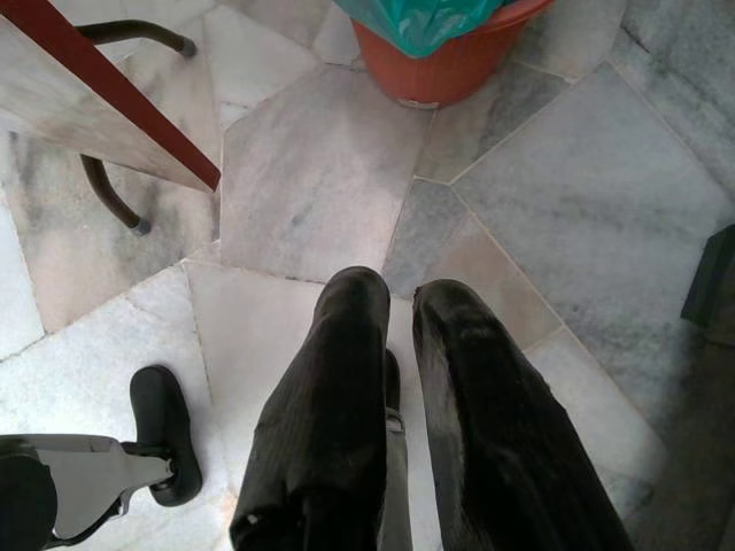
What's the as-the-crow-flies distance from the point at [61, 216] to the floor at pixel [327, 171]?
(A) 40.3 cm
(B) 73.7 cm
A
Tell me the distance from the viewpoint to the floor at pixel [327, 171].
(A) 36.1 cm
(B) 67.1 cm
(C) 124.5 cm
B
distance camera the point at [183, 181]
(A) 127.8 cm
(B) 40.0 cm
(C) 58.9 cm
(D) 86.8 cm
B
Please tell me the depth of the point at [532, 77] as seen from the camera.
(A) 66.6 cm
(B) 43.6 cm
A
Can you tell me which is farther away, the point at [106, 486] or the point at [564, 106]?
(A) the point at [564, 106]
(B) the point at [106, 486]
A
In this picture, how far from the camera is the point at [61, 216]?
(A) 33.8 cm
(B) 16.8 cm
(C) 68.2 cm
C
